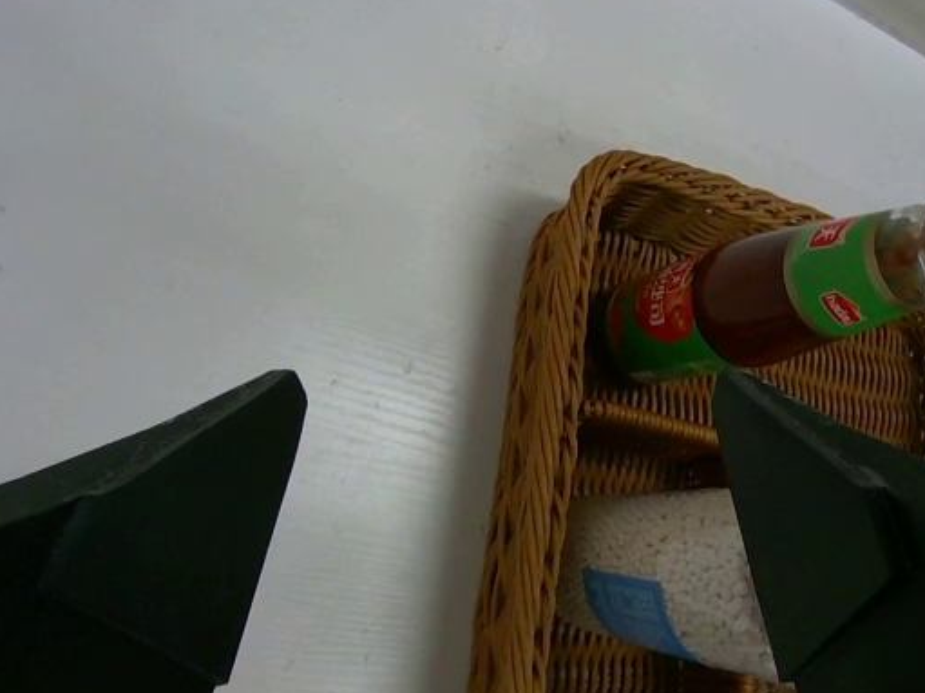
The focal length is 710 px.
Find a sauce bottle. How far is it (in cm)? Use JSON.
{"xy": [752, 303], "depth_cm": 25.7}
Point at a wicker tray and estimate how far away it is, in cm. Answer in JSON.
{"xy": [922, 384], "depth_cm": 43.8}
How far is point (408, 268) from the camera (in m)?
0.328
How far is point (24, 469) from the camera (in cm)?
24.8
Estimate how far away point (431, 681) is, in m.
0.289
